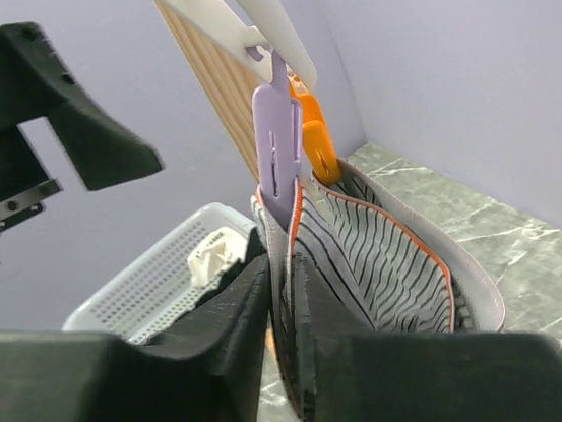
<question>Estimate how far pixel [418, 61] lies from the point @ [389, 264] in the physical scene. (in centimeters)</question>
<answer>51.6 cm.</answer>
<question>Please report the distance between the lens and pixel [401, 88]. (in centimeters)</question>
<answer>68.3 cm.</answer>
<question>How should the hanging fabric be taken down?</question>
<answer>Open the clips first.</answer>
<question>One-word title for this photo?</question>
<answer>Laundry</answer>
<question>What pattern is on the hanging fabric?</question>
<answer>The hanging fabric has thin stripes.</answer>
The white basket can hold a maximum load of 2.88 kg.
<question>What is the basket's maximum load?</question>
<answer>The basket's maximum load is 2.88 kg.</answer>
<question>Which lies at a shorter distance from the camera: the whitish cloth @ [206, 259] or the point @ [389, 264]?</question>
<answer>The point @ [389, 264].</answer>
<question>the depth at the purple clip @ [277, 142] (centimeters)?</question>
<answer>16.0 cm.</answer>
